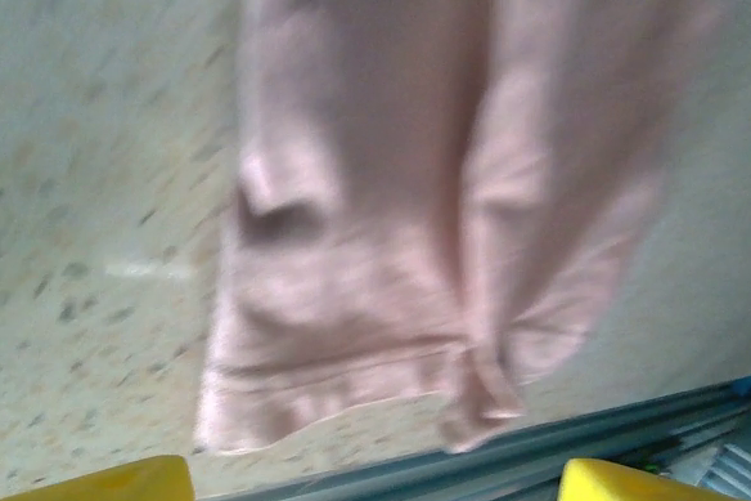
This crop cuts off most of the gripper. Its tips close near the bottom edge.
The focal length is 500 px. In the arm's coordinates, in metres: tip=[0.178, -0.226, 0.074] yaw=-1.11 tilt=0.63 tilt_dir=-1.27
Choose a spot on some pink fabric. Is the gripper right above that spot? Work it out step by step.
Pink fabric: pixel (446, 198)
Where the gripper would land: (238, 319)
Offset right in the image ≈ 0.073 m
Offset up in the image ≈ 0.019 m
Image right, in the arm's axes = (cos(yaw), sin(yaw)) = (cos(-1.11), sin(-1.11)) = (0.445, -0.896)
Image up, in the arm's axes = (-sin(yaw), cos(yaw)) = (0.896, 0.445)
Move = offset right * image right + offset up * image up = 0.073 * (0.445, -0.896) + 0.019 * (0.896, 0.445) = (0.050, -0.057) m
Target = tip + move = (0.178, -0.226) + (0.050, -0.057) = (0.228, -0.283) m
Length of the move = sqrt(0.050^2 + (-0.057)^2) = 0.076 m
Lined up (within 0.02 m)? 0.076 >= 0.02, so no
